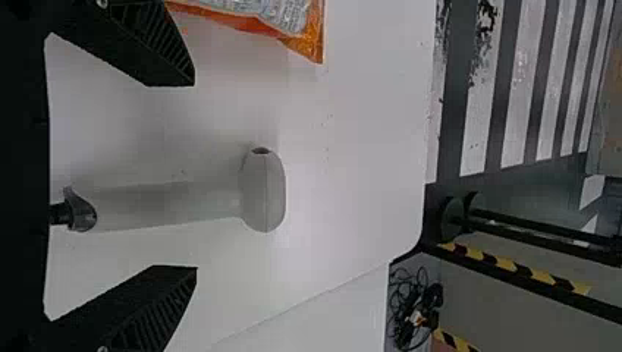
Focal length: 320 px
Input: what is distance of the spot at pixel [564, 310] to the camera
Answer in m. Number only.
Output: 1.725
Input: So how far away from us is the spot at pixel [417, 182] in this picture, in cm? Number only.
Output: 50.3
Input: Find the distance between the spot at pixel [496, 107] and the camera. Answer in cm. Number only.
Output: 246.5
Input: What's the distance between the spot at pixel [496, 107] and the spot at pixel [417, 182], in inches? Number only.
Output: 93.9
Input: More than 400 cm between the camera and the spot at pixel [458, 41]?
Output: Nope.
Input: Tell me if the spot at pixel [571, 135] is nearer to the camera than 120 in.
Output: Nope.
